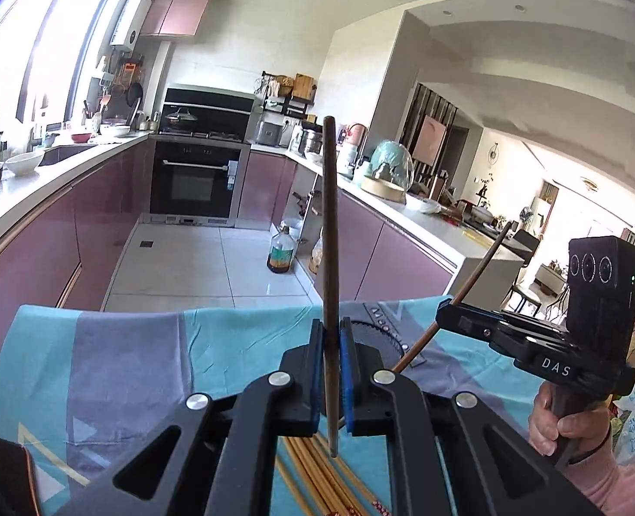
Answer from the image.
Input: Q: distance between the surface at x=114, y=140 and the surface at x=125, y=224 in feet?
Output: 2.1
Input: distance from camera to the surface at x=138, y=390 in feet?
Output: 0.7
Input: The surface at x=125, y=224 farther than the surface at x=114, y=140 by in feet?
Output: 1.4
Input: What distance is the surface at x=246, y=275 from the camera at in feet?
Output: 5.9
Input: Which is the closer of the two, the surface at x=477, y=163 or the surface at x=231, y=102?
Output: surface at x=231, y=102
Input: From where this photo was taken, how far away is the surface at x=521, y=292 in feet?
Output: 5.7
